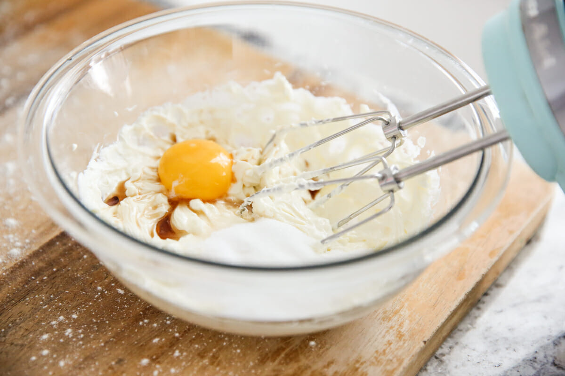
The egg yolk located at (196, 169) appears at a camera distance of 0.40 meters.
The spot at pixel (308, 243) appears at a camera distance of 0.37 meters.
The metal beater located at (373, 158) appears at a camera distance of 0.37 meters.
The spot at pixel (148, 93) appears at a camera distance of 0.44 meters.
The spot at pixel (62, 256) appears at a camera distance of 0.39 meters.
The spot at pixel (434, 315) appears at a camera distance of 0.37 meters.
